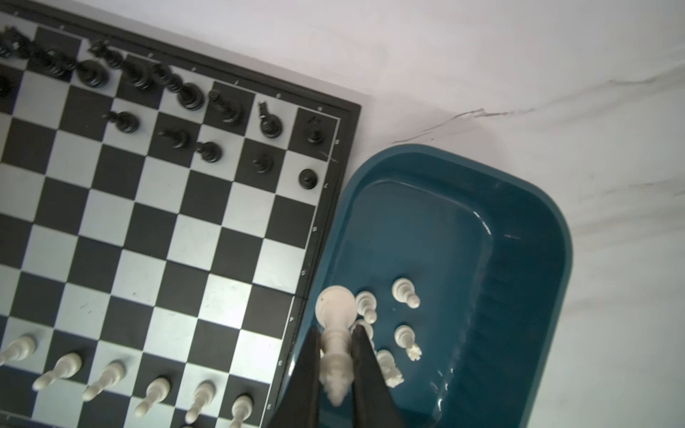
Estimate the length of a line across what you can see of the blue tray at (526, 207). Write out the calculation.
Real size ~ 16.5 cm
Opposite edges: (322, 258), (555, 327)
Size in the image = sqrt((555 - 322)**2 + (327 - 258)**2) = 243 px
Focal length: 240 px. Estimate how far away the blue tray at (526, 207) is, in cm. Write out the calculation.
Depth = focal length * real size / size in the image = 240 * 16.5 / 243 = 16.3 cm
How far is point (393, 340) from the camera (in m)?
0.22
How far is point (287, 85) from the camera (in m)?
0.20
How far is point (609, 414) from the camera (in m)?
0.23
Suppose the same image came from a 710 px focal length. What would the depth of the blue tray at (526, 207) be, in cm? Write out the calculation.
Depth = focal length * real size / size in the image = 710 * 16.5 / 243 = 48.2 cm
